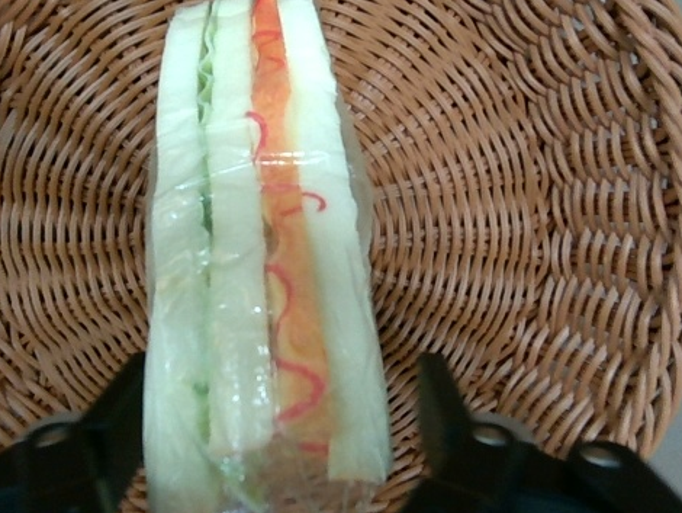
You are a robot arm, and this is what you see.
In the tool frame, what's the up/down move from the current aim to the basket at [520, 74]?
8.7 centimeters up
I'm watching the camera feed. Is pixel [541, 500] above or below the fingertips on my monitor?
Below
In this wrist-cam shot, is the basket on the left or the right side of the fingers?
Right
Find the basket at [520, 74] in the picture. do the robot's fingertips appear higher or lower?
Lower
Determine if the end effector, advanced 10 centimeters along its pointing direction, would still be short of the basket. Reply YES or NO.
NO
